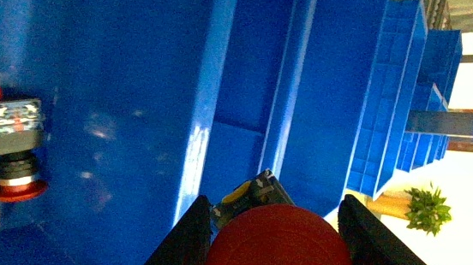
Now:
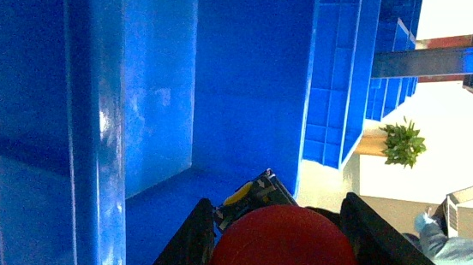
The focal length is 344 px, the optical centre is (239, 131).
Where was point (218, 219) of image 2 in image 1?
on the gripper
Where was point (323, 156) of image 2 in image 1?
[361, 185]
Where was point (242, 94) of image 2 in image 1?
[308, 122]
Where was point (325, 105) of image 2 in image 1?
[367, 143]
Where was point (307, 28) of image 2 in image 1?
[365, 79]
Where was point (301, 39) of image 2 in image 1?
[360, 86]
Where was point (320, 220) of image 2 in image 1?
on the gripper
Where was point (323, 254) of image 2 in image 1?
on the gripper
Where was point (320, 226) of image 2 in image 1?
on the gripper
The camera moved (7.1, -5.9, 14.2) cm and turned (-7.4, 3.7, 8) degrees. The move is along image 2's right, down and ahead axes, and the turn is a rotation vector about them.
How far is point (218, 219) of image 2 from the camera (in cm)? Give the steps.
Match in image 1: it moves with the camera, so can't triangulate
Depth by eye ≈ 10.1 cm
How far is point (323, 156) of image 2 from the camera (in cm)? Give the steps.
Match in image 1: (361, 185)
Lens distortion: small
Corrected for the turn = (361, 185) rotated by (7.4, -3.7, -8) degrees = (339, 124)
Parallax in y = 124 - 156 = -32 px
Pixels from centre = 124 - 131 = -7 px
Depth = (focal length * move down - pixels from centre * move ahead) / parallax = (344 * (-5.9) - (-7) * 14.2) / (-32) = (-2029.6 - (-99.4)) / (-32) = -1930.2 / (-32) = 60.3 cm
